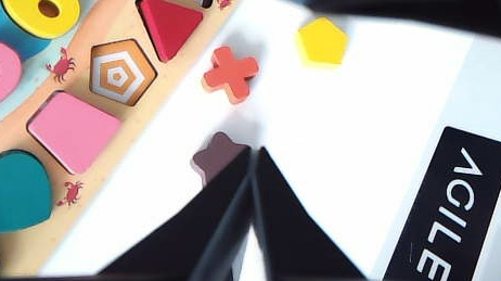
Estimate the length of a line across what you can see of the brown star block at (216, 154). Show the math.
Physical span: about 2.9 cm
Opposite edges: (197, 172), (232, 140)
Span in pixels = sqrt((232 - 197)^2 + (172 - 140)^2) = 47 px
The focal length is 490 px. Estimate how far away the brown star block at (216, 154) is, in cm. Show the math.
Distance from the camera = focal length * physical span / span in pixels = 490 * 2.9 / 47 = 30.2 cm
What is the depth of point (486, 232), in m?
0.39
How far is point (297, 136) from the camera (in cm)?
33.4
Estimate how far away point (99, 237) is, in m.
0.27
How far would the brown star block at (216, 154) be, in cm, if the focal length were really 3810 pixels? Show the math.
Distance from the camera = focal length * physical span / span in pixels = 3810 * 2.9 / 47 = 235.1 cm
